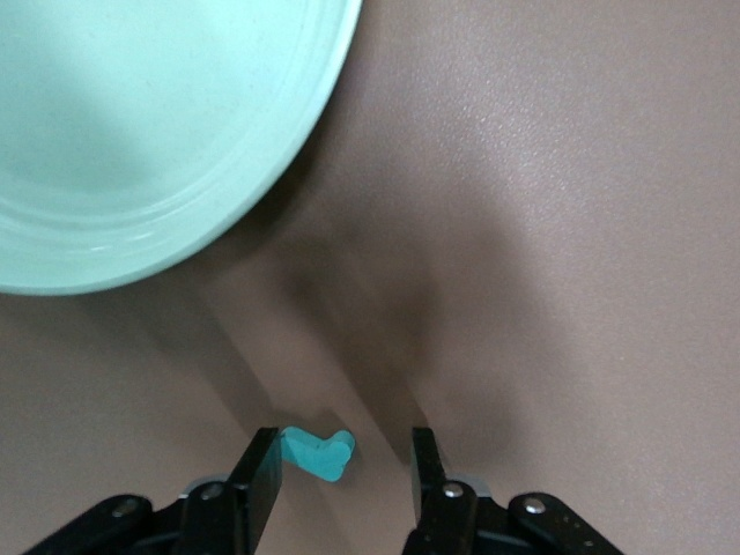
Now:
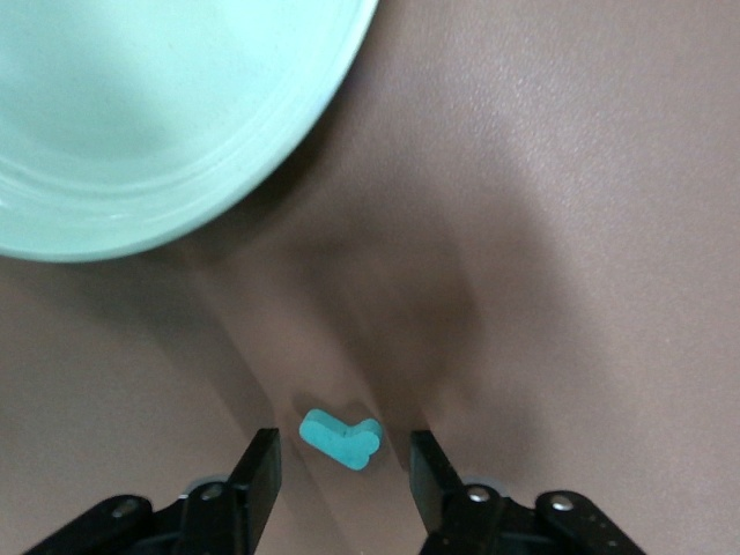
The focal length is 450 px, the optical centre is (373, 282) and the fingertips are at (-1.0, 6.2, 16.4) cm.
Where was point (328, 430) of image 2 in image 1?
[304, 443]
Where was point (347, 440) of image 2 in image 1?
[320, 453]
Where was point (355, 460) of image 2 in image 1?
[331, 472]
